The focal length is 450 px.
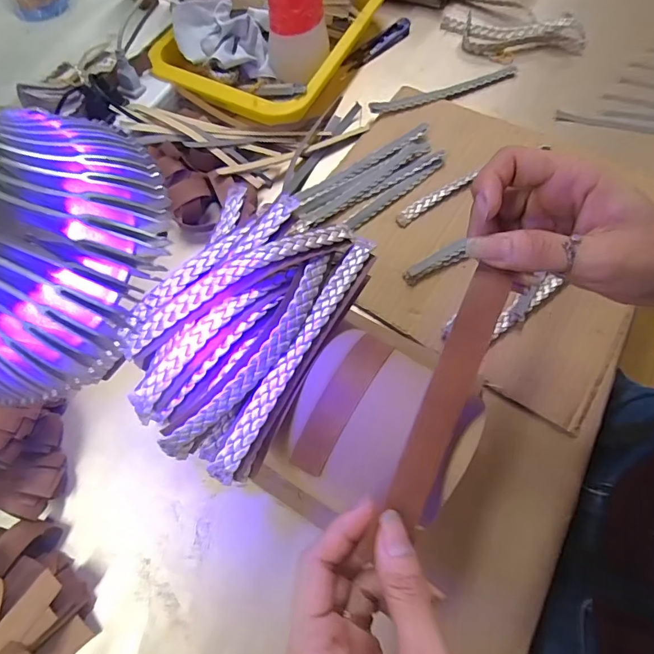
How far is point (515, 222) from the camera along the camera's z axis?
0.26 m

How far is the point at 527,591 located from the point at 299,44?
1.760ft

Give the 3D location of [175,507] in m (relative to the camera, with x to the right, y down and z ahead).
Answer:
(-0.114, 0.134, 0.329)

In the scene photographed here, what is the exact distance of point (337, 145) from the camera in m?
0.46

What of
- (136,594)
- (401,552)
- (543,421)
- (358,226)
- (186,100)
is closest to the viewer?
(401,552)

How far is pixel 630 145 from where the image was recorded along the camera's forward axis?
0.48 m

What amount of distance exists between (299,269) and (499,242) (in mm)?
109

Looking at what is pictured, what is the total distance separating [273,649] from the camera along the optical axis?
0.30 metres

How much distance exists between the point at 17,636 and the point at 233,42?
0.54 m

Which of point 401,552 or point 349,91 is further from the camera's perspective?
point 349,91

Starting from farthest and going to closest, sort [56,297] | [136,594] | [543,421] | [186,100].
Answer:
[186,100] → [543,421] → [136,594] → [56,297]

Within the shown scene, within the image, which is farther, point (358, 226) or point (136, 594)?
point (358, 226)

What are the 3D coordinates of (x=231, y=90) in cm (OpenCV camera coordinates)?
(-9.9, -24.2, 44.3)

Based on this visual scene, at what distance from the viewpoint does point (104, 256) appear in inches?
4.85

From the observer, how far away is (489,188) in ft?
0.77

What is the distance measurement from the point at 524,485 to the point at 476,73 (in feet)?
1.40

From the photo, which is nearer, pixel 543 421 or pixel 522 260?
pixel 522 260

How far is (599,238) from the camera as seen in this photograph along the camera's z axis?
23.5cm

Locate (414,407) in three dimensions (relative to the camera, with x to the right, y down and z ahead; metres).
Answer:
(0.047, 0.044, 0.256)

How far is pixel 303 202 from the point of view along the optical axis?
1.398 ft

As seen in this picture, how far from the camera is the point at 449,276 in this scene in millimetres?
405

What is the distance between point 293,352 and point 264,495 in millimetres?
140

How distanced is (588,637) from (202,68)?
605mm
